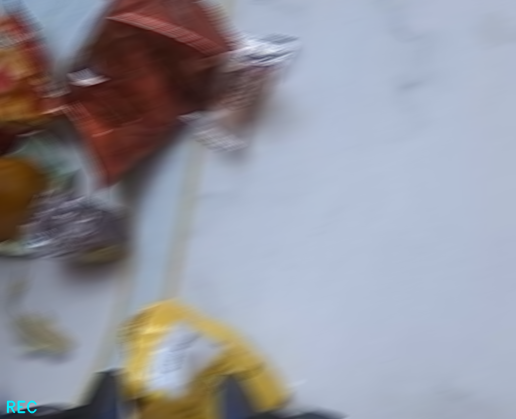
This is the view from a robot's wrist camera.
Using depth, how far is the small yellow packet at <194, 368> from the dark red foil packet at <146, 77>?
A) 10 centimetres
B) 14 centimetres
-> B)
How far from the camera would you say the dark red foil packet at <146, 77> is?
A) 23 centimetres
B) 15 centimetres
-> A)
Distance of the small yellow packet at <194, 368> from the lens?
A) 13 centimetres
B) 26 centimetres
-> A)
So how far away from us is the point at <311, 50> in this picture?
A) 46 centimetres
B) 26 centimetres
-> B)
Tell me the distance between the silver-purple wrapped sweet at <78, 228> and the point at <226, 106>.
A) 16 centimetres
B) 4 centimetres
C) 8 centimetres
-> C)
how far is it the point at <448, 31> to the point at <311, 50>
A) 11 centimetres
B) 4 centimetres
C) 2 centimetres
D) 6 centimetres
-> D)
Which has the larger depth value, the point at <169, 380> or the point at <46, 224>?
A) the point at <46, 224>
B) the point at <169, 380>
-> A)
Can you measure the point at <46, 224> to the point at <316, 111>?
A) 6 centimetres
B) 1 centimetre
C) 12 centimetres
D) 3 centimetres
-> C)
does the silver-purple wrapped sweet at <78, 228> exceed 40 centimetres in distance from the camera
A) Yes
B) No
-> B)
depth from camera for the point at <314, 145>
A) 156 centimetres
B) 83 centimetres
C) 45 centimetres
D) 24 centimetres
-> D)
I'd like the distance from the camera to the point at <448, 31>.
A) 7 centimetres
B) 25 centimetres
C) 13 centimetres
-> B)
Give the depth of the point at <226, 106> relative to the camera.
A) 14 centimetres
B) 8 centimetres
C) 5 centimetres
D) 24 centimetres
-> D)
